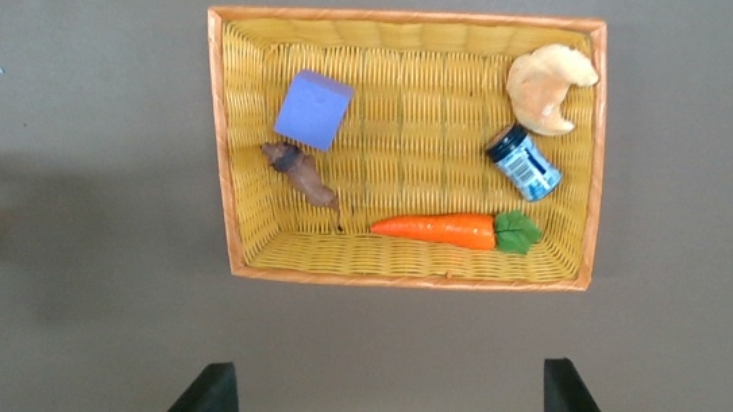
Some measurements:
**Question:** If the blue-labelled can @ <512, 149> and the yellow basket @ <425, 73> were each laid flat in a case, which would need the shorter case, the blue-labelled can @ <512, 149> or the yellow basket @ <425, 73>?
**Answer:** the blue-labelled can

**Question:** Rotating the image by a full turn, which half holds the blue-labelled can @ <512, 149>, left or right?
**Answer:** right

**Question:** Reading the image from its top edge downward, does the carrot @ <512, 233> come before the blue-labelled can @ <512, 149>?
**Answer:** no

